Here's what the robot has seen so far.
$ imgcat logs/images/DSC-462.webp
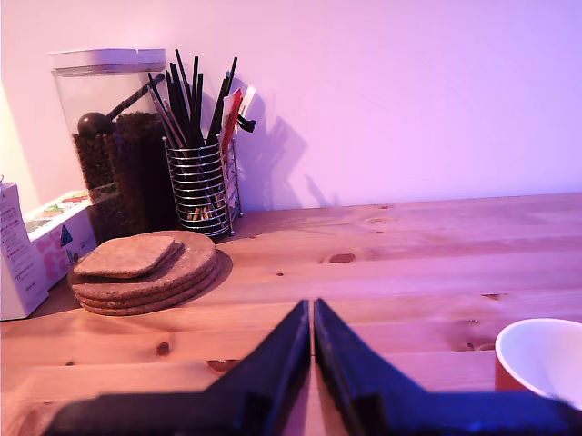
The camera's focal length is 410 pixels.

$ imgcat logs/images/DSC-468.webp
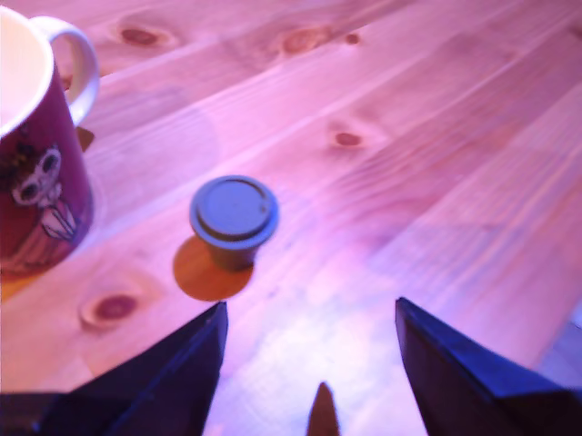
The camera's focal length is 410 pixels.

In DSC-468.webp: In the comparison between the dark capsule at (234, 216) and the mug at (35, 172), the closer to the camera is the mug.
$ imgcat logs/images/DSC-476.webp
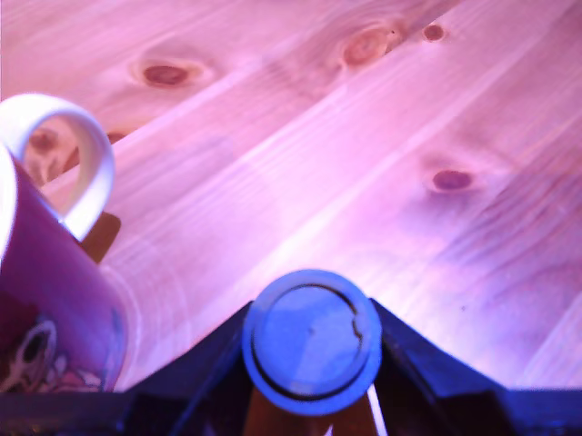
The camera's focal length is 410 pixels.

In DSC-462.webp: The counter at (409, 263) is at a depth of 53 cm.
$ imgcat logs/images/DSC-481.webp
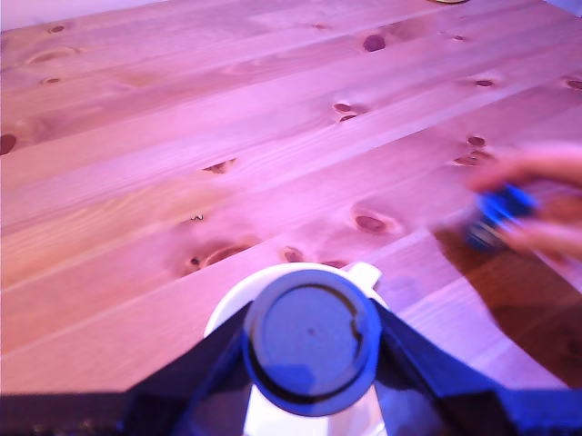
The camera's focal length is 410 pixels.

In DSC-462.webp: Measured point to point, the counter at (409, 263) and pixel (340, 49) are 36 cm apart.
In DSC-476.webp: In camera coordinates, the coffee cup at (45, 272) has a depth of 9 cm.
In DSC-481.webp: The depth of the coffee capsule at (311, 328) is 10 cm.
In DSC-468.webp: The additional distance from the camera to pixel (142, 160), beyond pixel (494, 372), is 14 cm.
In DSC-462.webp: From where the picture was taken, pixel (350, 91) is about 68 cm away.
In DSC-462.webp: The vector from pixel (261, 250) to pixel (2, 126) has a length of 52 cm.
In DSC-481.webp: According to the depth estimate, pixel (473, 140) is 39 cm from the camera.
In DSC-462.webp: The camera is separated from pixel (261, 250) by 62 cm.
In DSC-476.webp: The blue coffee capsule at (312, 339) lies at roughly 10 cm from the camera.
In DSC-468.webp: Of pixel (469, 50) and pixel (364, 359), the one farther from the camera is pixel (469, 50).
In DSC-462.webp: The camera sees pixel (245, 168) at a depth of 74 cm.
